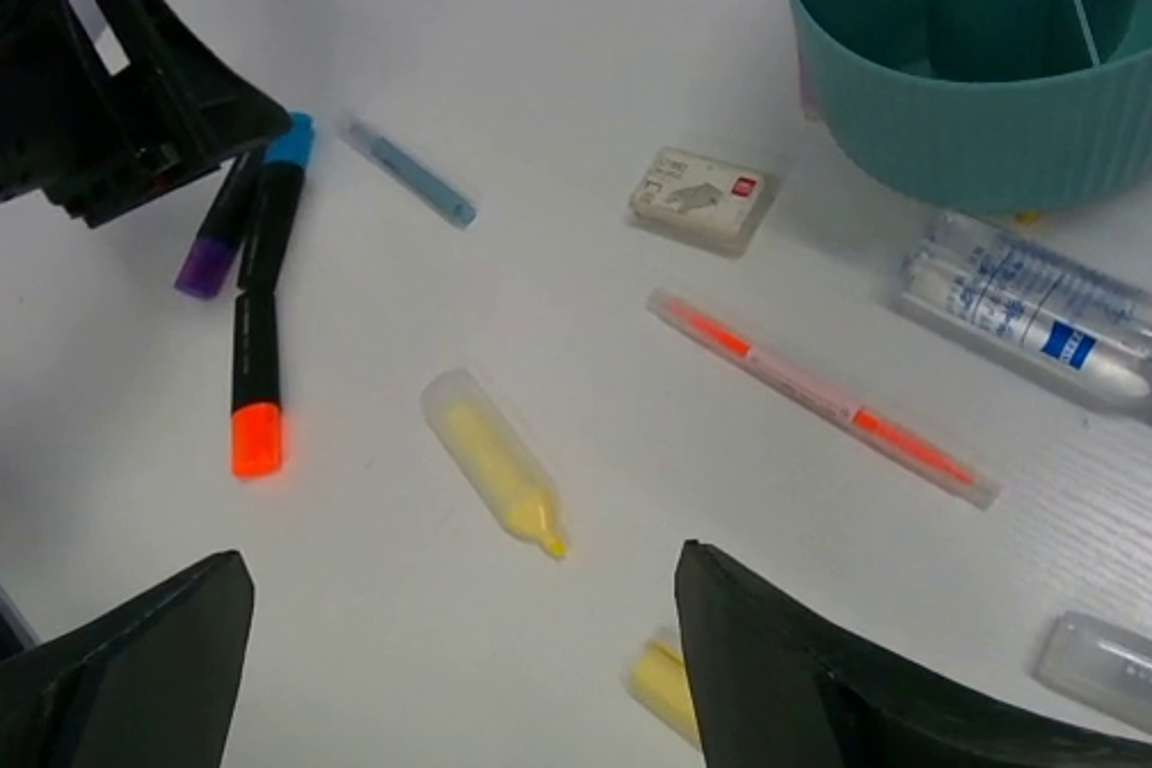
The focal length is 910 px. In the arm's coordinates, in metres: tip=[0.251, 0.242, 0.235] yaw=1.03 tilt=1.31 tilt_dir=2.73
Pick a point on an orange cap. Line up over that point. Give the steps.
Orange cap: pixel (257, 453)
Where the gripper would land: (748, 710)
Gap right in the picture ≈ -0.218 m
Gap up in the picture ≈ 0.136 m
Picture right, in the arm's axes = (cos(yaw), sin(yaw)) = (cos(1.03), sin(1.03)) = (0.515, 0.857)
Picture up, in the arm's axes = (-sin(yaw), cos(yaw)) = (-0.857, 0.515)
Move = gap right * picture right + gap up * picture up = -0.218 * (0.515, 0.857) + 0.136 * (-0.857, 0.515) = (-0.229, -0.117) m
Goal = tip + move = (0.251, 0.242) + (-0.229, -0.117) = (0.022, 0.125) m
Length of the move = sqrt((-0.229)^2 + (-0.117)^2) = 0.257 m
Lined up already (within 0.02 m)? 0.257 >= 0.02, so no
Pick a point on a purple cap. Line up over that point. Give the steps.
Purple cap: pixel (211, 259)
Where the gripper would land: (748, 710)
Gap right in the picture ≈ -0.258 m
Gap up in the picture ≈ 0.259 m
Picture right, in the arm's axes = (cos(yaw), sin(yaw)) = (cos(1.03), sin(1.03)) = (0.515, 0.857)
Picture up, in the arm's axes = (-sin(yaw), cos(yaw)) = (-0.857, 0.515)
Move = gap right * picture right + gap up * picture up = -0.258 * (0.515, 0.857) + 0.259 * (-0.857, 0.515) = (-0.355, -0.088) m
Goal = tip + move = (0.251, 0.242) + (-0.355, -0.088) = (-0.104, 0.154) m
Length of the move = sqrt((-0.355)^2 + (-0.088)^2) = 0.366 m
Lined up already (within 0.02 m)? 0.366 >= 0.02, so no
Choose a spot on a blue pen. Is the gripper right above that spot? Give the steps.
Blue pen: pixel (385, 152)
Where the gripper would land: (748, 710)
Gap right in the picture ≈ -0.149 m
Gap up in the picture ≈ 0.295 m
Picture right, in the arm's axes = (cos(yaw), sin(yaw)) = (cos(1.03), sin(1.03)) = (0.515, 0.857)
Picture up, in the arm's axes = (-sin(yaw), cos(yaw)) = (-0.857, 0.515)
Move = gap right * picture right + gap up * picture up = -0.149 * (0.515, 0.857) + 0.295 * (-0.857, 0.515) = (-0.330, 0.024) m
Goal = tip + move = (0.251, 0.242) + (-0.330, 0.024) = (-0.079, 0.266) m
Length of the move = sqrt((-0.330)^2 + 0.024^2) = 0.331 m
Lined up (within 0.02 m)? 0.331 >= 0.02, so no
